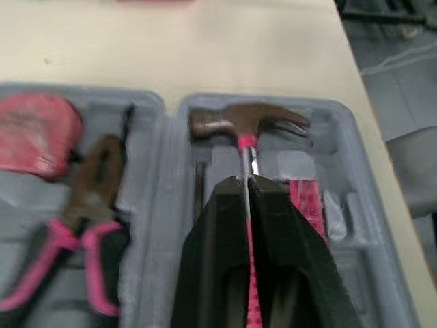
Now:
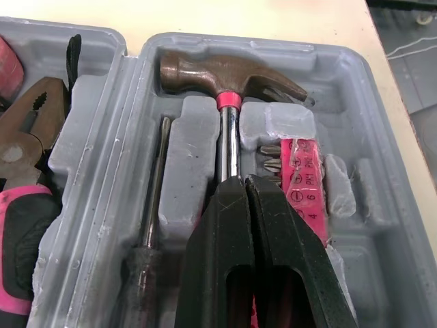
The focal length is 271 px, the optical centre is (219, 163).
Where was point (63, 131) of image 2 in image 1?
[125, 178]
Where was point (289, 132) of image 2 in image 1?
[295, 174]
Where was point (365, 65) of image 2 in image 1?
[351, 116]
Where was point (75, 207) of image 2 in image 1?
[144, 238]
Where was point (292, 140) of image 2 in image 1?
[298, 180]
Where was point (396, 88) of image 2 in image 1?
[377, 130]
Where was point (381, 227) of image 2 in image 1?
[365, 246]
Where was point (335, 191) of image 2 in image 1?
[331, 220]
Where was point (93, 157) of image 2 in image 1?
[151, 199]
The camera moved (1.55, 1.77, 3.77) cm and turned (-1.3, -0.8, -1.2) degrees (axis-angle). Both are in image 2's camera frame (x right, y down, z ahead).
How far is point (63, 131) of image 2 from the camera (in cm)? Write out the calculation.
Same point in image 1: (125, 178)
Lens distortion: small
Without the rotation = (125, 178) rotated by (1.3, 0.8, 1.2) degrees = (129, 170)
Shift in x = 129 - 63 = 66 px
Pixels from centre = 129 - 219 = -90 px
Depth = (focal length * move right - pixels from centre * move ahead) / shift = (271 * 1.55 - (-90) * 3.77) / 66 = (420.05 - (-339.3)) / 66 = 759.35 / 66 = 11.5 cm
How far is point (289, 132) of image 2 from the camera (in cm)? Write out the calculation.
Same point in image 1: (295, 174)
Lens distortion: small
Without the rotation = (295, 174) rotated by (1.3, 0.8, 1.2) degrees = (299, 170)
Shift in y = 170 - 132 = 38 px
Pixels from centre = 170 - 163 = 7 px
Depth = (focal length * move down - pixels from centre * move ahead) / shift = (271 * 1.77 - 7 * 3.77) / 38 = (479.67 - 26.39) / 38 = 453.28 / 38 = 11.9 cm
